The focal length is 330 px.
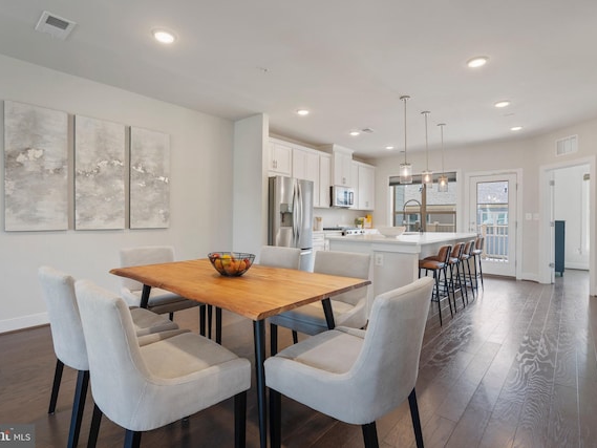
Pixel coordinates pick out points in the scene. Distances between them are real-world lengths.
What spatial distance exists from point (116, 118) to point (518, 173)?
6387 mm

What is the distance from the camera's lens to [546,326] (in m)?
3.32

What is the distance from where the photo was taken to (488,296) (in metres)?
4.62

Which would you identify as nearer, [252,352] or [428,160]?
[252,352]

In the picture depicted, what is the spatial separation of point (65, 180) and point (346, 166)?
477 centimetres

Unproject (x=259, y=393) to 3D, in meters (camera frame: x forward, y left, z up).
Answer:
(1.39, 0.16, -0.72)

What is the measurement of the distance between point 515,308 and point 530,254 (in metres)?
2.37

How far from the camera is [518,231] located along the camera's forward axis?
5913 mm

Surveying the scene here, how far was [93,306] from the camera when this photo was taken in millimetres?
1101

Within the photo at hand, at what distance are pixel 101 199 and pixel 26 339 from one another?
1.46 meters

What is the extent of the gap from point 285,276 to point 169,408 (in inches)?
39.8

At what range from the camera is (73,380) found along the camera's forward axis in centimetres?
217

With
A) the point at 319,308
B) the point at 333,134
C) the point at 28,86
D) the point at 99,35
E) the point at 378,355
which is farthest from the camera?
the point at 333,134

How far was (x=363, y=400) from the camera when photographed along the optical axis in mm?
1142

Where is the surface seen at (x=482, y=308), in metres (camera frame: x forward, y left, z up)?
(3.97, -2.22, -1.03)

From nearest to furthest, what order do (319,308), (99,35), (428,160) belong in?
(319,308), (99,35), (428,160)

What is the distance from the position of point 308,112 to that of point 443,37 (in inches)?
84.5

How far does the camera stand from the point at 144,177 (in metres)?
3.90

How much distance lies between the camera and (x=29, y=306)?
3.18 meters

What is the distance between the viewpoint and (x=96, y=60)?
3.03 metres

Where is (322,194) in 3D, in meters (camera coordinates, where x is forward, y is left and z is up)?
(6.19, -0.45, 0.55)

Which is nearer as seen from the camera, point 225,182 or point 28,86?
point 28,86

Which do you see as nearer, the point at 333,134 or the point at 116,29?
the point at 116,29
